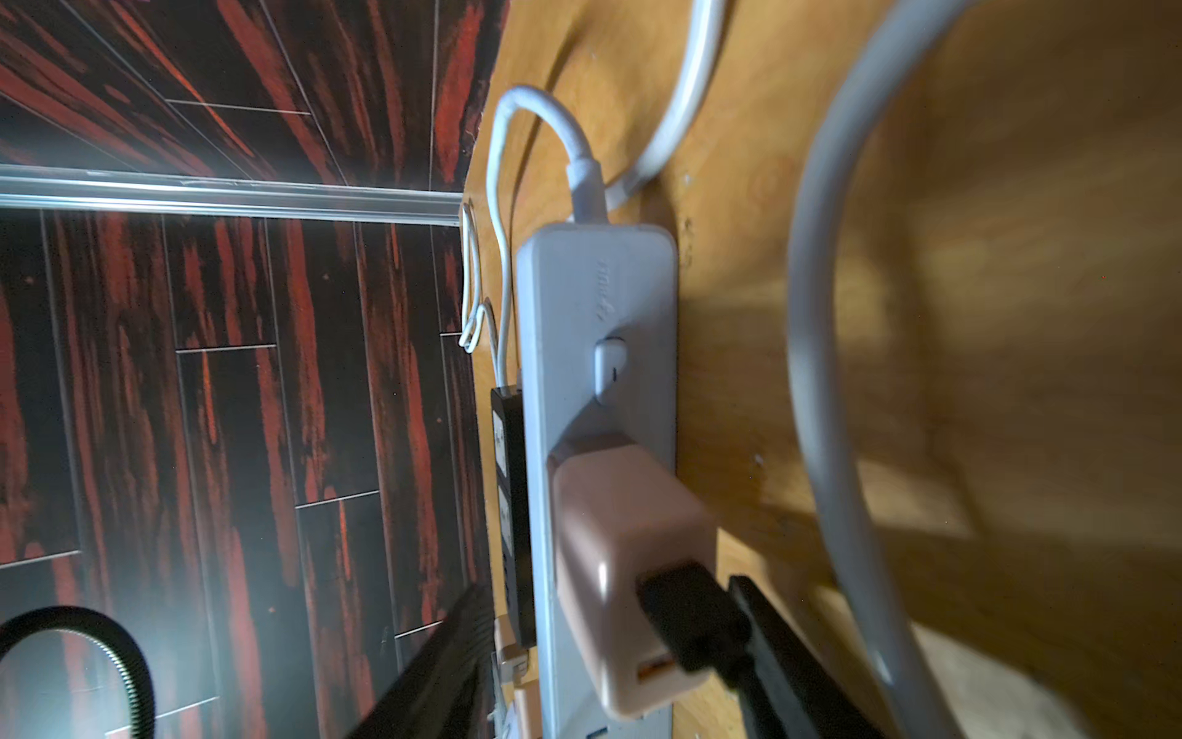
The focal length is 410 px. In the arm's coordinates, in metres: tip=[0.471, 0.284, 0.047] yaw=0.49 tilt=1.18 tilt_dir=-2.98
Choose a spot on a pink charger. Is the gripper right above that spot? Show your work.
Pink charger: at (625, 544)
Where the gripper would land: (600, 601)
Gap right in the picture ≈ 0.018 m
Gap up in the picture ≈ 0.023 m
Picture right, in the arm's axes = (cos(yaw), sin(yaw)) = (cos(0.49), sin(0.49)) = (0.882, 0.471)
Picture up, in the arm's axes = (-sin(yaw), cos(yaw)) = (-0.471, 0.882)
Move = gap right × picture right + gap up × picture up = 0.018 × (0.882, 0.471) + 0.023 × (-0.471, 0.882) = (0.005, 0.029) m
Goal = tip + move = (0.471, 0.284) + (0.005, 0.029) = (0.476, 0.313) m
Distance to move = √(0.005² + 0.029²) = 0.029 m
Lined up (within 0.02 m)? 0.029 ≥ 0.02, so no
